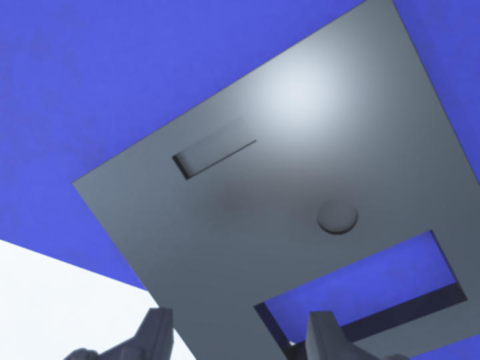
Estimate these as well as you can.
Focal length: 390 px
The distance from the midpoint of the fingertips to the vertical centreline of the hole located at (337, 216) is 43mm.
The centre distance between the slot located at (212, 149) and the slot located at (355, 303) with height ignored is 100mm.
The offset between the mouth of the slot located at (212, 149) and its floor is 6mm.
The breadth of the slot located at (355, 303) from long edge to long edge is 40mm.
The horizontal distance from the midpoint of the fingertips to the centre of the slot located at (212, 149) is 56mm.
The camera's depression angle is 71 deg.
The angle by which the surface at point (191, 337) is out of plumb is 90 deg.
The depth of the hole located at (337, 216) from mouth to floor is 4mm.
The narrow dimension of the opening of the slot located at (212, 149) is 13mm.
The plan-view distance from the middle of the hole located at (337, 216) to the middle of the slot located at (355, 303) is 46mm.
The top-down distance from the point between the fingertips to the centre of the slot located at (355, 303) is 53mm.
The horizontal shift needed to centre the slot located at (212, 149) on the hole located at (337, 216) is 64mm.
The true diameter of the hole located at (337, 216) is 18mm.
